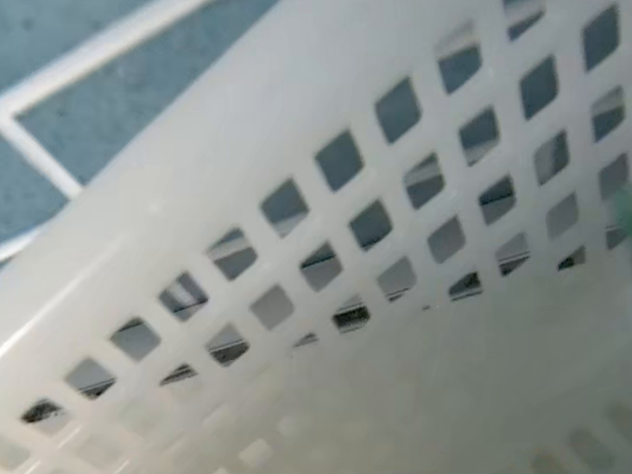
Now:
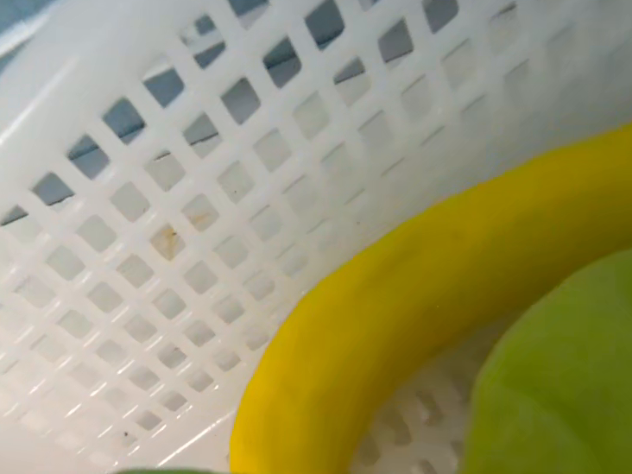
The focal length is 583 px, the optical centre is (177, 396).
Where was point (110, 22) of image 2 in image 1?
out of view
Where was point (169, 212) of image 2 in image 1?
out of view
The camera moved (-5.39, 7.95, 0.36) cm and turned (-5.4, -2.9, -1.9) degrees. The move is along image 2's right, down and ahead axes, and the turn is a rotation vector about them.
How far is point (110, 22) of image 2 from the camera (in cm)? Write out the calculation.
Match in image 1: out of view, so can't triangulate
Depth by eye ≈ 10.9 cm
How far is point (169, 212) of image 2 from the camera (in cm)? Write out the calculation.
Match in image 1: out of view, so can't triangulate
Depth by eye ≈ 13.8 cm
